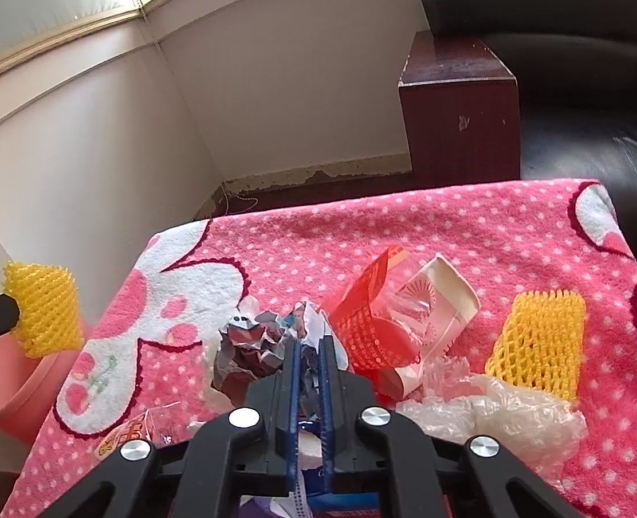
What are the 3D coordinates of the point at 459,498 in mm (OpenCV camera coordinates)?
(32, 54, 61)

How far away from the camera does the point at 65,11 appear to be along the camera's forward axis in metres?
0.72

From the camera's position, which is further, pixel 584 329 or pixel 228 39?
pixel 228 39

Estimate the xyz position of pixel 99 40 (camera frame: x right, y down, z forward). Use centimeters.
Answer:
(-74.2, -75.0, 86.5)

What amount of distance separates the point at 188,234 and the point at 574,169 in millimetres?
636

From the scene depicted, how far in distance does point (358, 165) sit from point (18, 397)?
1.34 m

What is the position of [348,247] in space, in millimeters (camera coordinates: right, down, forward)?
(27, -11, 317)

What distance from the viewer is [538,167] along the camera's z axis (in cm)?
52.7

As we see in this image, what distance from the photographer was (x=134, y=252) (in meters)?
1.13

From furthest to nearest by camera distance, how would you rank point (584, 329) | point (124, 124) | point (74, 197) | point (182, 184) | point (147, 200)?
point (182, 184), point (147, 200), point (124, 124), point (74, 197), point (584, 329)

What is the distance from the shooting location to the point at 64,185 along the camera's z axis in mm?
850

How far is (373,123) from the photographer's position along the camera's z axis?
4.102ft

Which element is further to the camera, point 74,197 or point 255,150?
point 255,150

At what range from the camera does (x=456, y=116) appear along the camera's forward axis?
46.1 centimetres

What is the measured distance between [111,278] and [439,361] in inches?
44.05

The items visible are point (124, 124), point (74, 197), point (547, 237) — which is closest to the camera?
point (547, 237)

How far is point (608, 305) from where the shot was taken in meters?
0.18

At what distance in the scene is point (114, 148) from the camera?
1.03 meters

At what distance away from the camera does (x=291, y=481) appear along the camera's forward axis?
0.07 metres

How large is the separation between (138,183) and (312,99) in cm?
71.1

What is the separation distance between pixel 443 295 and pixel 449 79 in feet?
1.25

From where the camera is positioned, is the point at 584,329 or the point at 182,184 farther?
the point at 182,184

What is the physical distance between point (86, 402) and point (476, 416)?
0.32 meters
